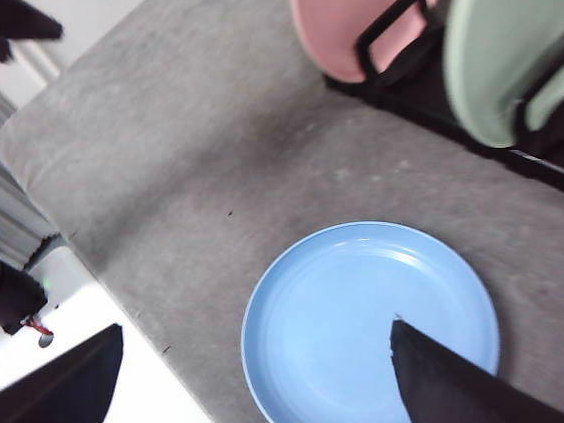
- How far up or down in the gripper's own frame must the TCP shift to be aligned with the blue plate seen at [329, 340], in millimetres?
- Go 155 millimetres down.
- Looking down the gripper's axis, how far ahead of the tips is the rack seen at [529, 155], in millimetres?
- Close to 281 millimetres.
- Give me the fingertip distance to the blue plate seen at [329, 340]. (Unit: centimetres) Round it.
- approx 27 centimetres
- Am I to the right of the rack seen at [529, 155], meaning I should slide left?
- no
